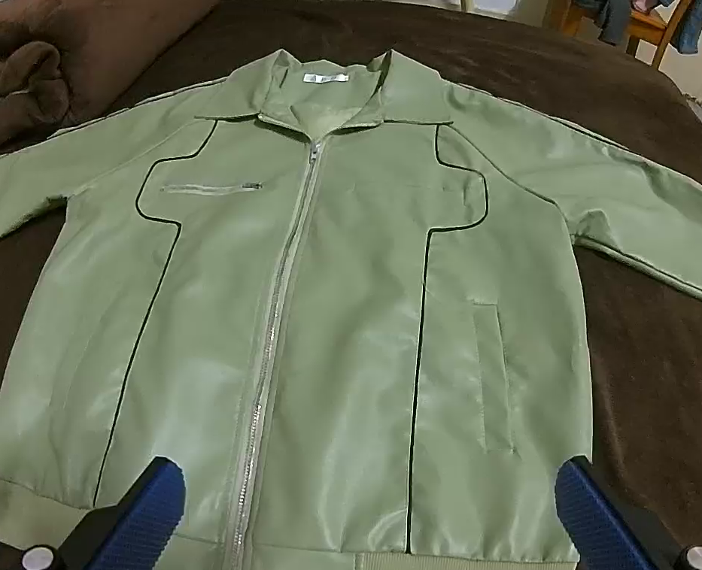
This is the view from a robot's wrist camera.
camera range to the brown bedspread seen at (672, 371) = 33.7cm
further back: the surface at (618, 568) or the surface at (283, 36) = The surface at (283, 36)
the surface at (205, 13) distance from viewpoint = 71.4cm
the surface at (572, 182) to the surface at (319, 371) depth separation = 11.6cm
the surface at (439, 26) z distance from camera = 69.4cm
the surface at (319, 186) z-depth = 46.0cm
